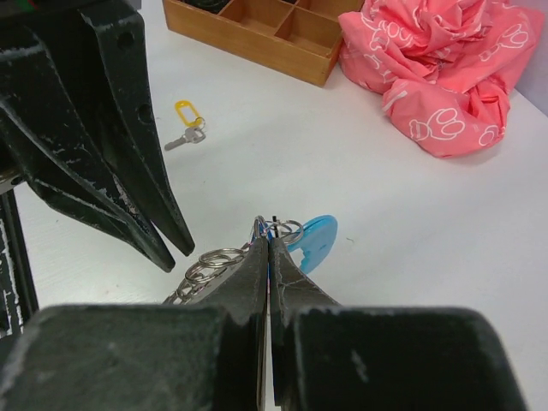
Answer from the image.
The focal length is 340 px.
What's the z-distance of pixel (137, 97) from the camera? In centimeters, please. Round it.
15cm.
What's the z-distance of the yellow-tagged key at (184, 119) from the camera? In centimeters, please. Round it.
43cm.
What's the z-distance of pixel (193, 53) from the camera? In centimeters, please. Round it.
49cm.
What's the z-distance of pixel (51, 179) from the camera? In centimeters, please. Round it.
16cm.
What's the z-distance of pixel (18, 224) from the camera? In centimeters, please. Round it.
34cm.
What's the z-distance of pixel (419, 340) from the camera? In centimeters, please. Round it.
3cm.
